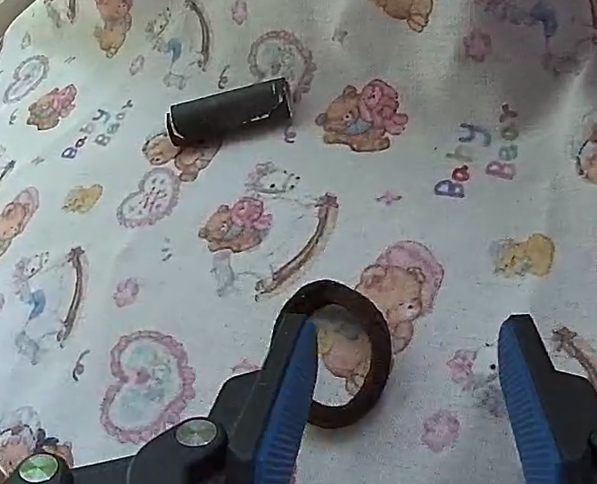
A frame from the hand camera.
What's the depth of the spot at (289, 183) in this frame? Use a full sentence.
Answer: The distance between the lens and the spot at (289, 183) is 190 millimetres.
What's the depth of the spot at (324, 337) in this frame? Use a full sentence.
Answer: The distance between the lens and the spot at (324, 337) is 153 millimetres.
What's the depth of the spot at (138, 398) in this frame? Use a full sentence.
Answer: The distance between the lens and the spot at (138, 398) is 156 millimetres.
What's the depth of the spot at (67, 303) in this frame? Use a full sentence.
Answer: The distance between the lens and the spot at (67, 303) is 184 millimetres.
